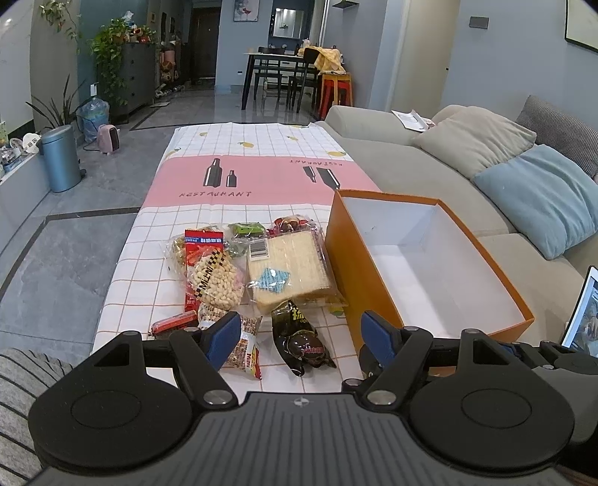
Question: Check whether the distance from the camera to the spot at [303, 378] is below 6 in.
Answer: no

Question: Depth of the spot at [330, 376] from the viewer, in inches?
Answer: about 12.1 in

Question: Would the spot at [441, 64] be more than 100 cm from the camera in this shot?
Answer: yes

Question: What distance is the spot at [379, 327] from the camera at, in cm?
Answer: about 11.5 cm

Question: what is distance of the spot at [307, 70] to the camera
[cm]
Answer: about 285.9 cm

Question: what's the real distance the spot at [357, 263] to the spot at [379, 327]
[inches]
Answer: about 9.1 in

